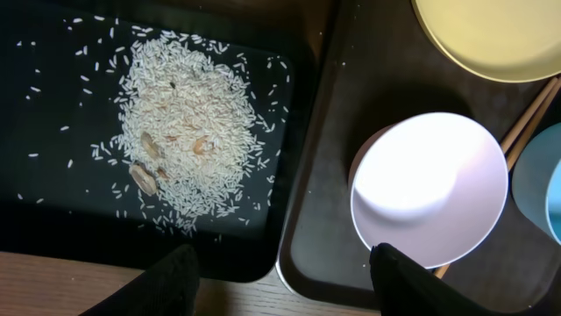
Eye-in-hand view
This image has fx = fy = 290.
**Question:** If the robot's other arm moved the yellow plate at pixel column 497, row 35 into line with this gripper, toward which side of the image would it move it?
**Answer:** left

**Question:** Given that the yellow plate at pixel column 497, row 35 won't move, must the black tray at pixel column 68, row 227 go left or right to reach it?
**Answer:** right

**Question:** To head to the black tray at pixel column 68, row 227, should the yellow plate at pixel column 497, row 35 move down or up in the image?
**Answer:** down

